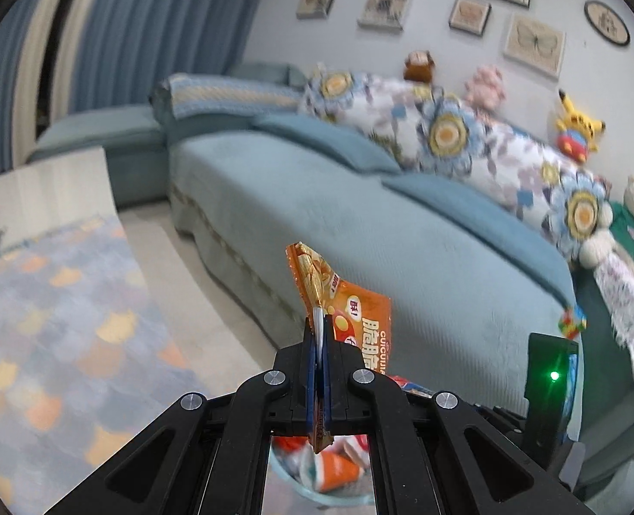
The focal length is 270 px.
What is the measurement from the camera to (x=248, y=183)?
24.99 inches

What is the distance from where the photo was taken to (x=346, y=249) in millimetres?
486

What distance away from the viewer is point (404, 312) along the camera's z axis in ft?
1.352

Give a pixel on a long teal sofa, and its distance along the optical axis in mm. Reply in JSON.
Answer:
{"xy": [385, 216], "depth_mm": 601}

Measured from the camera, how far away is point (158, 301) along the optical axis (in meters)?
0.748

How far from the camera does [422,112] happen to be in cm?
85.5

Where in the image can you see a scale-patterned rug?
(48, 319)

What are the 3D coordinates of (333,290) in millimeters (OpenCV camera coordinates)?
(9, 18, 148)

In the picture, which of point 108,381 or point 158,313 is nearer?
point 108,381

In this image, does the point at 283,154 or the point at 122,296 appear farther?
the point at 283,154

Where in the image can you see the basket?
[333,498]

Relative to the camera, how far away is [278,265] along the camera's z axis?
598mm

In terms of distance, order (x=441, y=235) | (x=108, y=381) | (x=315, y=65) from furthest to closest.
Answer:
(x=315, y=65) > (x=441, y=235) > (x=108, y=381)

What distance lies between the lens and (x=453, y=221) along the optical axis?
2.160ft

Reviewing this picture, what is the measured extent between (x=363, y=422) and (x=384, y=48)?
5.311ft

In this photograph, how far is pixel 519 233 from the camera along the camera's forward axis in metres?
0.586

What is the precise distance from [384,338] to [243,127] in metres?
1.159

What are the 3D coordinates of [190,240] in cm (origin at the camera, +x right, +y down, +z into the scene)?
(-54.0, -7.5, 104.6)

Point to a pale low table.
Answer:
[44,186]

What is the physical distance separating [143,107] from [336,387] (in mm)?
1974

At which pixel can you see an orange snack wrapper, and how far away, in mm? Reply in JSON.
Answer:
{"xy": [355, 315], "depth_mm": 154}

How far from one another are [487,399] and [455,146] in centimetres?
80.4
